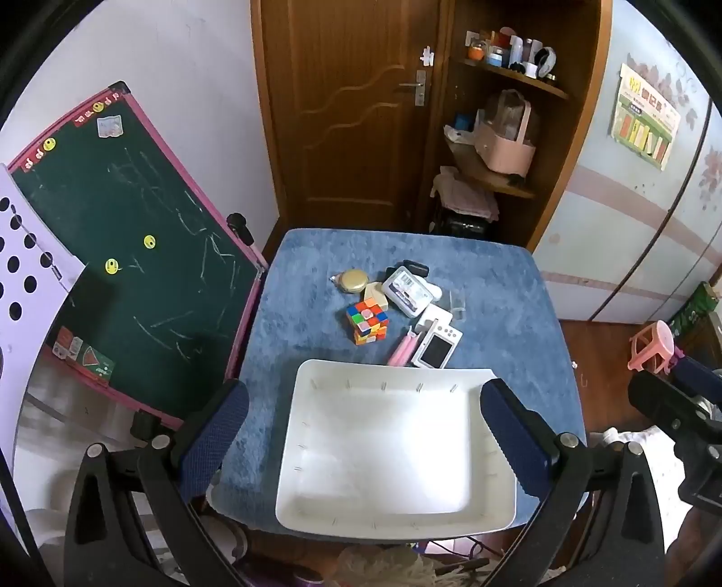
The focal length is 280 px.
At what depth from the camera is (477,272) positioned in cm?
60.0

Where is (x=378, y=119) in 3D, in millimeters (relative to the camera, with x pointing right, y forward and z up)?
(82, 1131, 884)

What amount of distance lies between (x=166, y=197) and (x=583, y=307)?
183.5 centimetres

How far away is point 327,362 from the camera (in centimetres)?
38.3

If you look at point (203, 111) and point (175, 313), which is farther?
point (203, 111)

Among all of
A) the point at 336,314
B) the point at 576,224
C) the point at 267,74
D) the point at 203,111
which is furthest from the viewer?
the point at 267,74

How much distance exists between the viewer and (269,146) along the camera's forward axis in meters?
1.249

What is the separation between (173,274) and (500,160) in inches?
41.26

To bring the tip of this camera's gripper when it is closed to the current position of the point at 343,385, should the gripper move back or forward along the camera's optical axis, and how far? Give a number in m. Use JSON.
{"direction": "forward", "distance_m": 0.305}

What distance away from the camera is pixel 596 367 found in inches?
44.16

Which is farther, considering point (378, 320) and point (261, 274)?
point (261, 274)

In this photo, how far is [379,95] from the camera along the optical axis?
1.024 meters

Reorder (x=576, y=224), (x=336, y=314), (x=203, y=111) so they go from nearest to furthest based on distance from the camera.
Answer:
(x=336, y=314) → (x=203, y=111) → (x=576, y=224)

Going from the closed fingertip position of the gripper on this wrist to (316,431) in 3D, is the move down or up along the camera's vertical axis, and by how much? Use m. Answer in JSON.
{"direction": "down", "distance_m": 0.165}

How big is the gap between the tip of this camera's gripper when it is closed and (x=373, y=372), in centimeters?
26.9

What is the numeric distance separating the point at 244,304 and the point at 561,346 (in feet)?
2.529

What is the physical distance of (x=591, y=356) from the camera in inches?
45.78

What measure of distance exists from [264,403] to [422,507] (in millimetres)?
302

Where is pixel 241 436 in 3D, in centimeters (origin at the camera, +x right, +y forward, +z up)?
(-19.6, 38.2, -21.7)

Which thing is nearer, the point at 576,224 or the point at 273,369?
the point at 273,369

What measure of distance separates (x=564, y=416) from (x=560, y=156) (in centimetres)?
76.2

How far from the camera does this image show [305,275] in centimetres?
58.4

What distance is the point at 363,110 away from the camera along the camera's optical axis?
1.099 meters

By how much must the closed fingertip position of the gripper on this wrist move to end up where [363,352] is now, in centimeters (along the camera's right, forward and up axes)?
(0.2, 35.1, -5.3)

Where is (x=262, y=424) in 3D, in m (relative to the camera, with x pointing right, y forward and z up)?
(-0.160, 0.397, -0.197)

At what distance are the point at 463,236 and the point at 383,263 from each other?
2.446 ft

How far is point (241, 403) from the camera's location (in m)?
0.102
